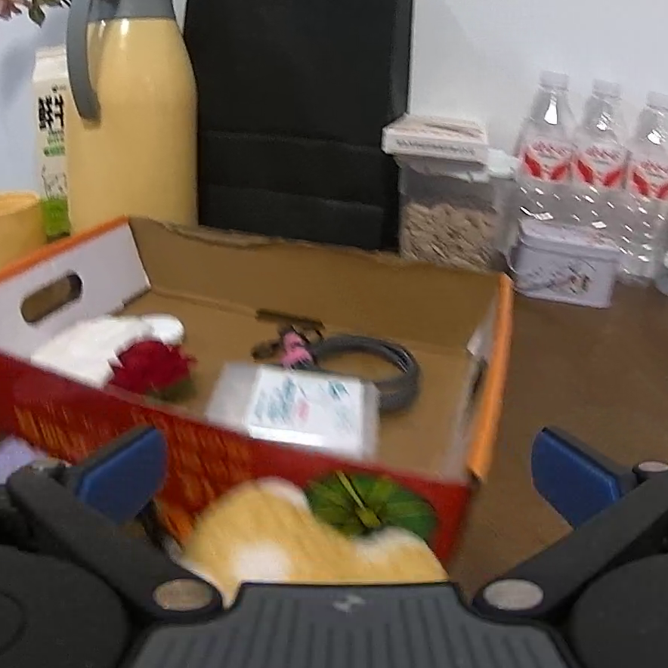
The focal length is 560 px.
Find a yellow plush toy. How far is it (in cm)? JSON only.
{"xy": [305, 539], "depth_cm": 18.4}
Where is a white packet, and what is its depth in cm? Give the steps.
Location: (298, 406)
Edges: (212, 392), (378, 422)
Size in the image = sqrt((378 - 212)**2 + (422 - 392)**2) = 169 px
Real size ~ 8.6 cm
Distance from the camera = focal length * real size / size in the image = 560 * 8.6 / 169 = 28.5 cm
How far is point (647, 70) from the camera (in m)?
0.550
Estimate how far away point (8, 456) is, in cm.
22.7
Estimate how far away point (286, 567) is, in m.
0.171
